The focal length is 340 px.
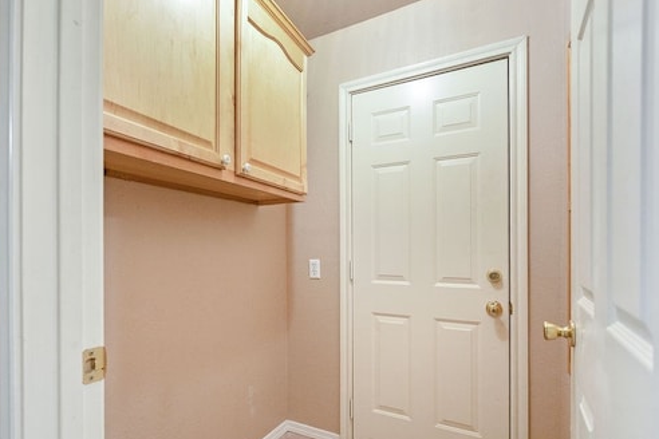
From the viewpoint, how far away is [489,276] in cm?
171

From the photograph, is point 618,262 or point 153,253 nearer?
point 618,262

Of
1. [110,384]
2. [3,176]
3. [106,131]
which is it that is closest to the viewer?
[3,176]

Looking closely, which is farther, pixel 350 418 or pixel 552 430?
pixel 350 418

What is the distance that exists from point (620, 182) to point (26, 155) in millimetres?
852

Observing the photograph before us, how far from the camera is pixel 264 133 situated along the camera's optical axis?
1.42 metres

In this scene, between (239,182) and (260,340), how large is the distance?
3.47 ft

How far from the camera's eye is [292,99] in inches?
64.2

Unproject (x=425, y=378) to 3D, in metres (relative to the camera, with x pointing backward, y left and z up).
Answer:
(-1.80, -0.51, -0.86)

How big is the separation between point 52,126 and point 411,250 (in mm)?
1653

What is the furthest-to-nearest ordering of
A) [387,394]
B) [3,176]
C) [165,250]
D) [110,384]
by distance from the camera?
[387,394]
[165,250]
[110,384]
[3,176]

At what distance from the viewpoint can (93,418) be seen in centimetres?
55

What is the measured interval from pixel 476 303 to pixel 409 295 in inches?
13.0

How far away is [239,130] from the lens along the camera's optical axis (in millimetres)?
1261

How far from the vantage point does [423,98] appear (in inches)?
75.0

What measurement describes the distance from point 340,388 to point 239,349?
675 mm

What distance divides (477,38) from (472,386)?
1761mm

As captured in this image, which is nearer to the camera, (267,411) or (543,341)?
(543,341)

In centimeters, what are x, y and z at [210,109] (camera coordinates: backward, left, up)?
(-115, 41, 37)

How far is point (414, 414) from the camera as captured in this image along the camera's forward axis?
5.90ft

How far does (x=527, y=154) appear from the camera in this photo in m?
1.68

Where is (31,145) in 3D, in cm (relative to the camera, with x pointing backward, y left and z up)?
(-49, 46, 11)

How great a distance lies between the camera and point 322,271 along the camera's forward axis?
2.09 m
